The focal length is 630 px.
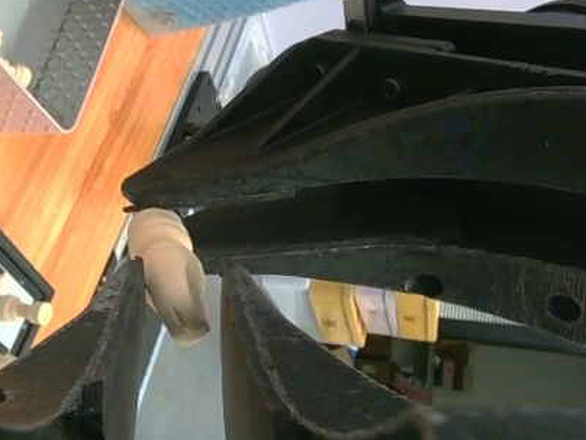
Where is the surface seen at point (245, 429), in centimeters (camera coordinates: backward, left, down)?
(-8.1, 0.6, 2.7)

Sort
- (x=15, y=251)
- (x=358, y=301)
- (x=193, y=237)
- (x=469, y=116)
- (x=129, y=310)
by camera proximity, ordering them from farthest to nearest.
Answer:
(x=358, y=301) > (x=15, y=251) > (x=193, y=237) > (x=469, y=116) > (x=129, y=310)

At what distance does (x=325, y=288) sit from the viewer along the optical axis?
88.7cm

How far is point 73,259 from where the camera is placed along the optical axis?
46.4 centimetres

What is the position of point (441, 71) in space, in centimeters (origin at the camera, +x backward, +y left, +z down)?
(-16.4, -3.6, -3.7)

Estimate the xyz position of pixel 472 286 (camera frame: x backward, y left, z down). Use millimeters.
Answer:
(-173, -45, 17)

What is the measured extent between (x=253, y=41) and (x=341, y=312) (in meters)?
0.401

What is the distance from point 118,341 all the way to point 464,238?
106 mm

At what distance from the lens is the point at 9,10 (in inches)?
14.61

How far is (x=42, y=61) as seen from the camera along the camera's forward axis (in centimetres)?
40.4

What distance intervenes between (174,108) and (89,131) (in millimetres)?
153

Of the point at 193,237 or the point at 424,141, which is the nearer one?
the point at 424,141

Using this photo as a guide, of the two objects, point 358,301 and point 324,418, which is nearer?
point 324,418

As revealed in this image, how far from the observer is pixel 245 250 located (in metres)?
0.175

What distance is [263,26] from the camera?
87.6 cm

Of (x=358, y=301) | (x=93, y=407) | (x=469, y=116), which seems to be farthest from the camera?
(x=358, y=301)

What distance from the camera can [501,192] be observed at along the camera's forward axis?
0.567 ft

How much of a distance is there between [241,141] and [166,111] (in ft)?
1.457

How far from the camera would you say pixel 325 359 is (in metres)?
0.090

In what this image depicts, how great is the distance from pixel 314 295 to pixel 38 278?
21.82 inches

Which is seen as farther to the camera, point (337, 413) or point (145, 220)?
point (145, 220)

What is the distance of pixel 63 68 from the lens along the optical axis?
40.5cm

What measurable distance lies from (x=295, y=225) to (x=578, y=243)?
0.228 feet
